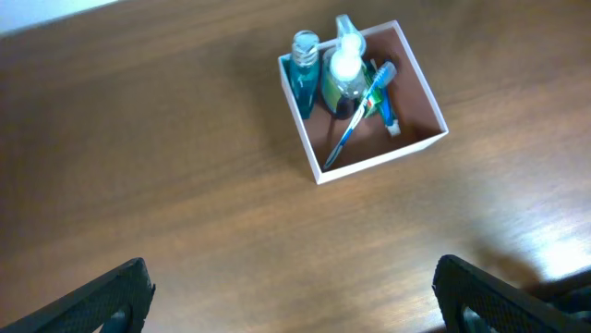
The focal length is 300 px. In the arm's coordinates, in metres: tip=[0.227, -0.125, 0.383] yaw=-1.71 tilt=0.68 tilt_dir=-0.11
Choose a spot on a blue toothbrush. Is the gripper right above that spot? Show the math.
Blue toothbrush: at (386, 72)
Going straight down, the gripper lands at: (299, 244)
Error right in the picture ≈ 0.131 m
Error up in the picture ≈ 0.257 m
Picture right, in the arm's axes = (cos(yaw), sin(yaw)) = (cos(-1.71), sin(-1.71)) = (-0.139, -0.990)
Picture up, in the arm's axes = (-sin(yaw), cos(yaw)) = (0.990, -0.139)
Move = error right · picture right + error up · picture up = 0.131 · (-0.139, -0.990) + 0.257 · (0.990, -0.139) = (0.236, -0.165) m
New position = tip + move = (0.227, -0.125) + (0.236, -0.165) = (0.463, -0.290) m
Distance to move = √(0.236² + (-0.165)²) = 0.288 m
Lined up (within 0.02 m)? 0.288 ≥ 0.02, so no
